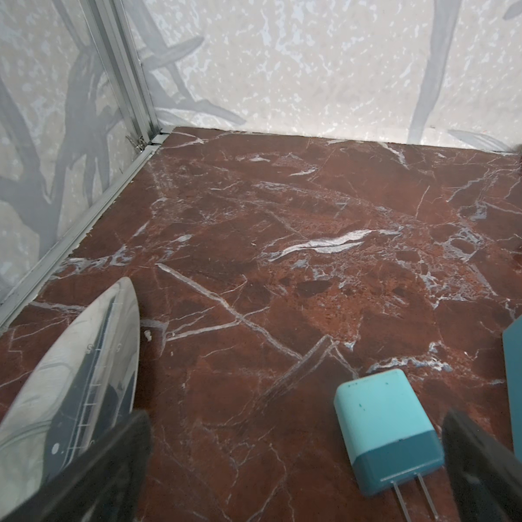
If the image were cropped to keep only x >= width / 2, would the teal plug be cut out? no
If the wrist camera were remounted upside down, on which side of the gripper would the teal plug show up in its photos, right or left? left
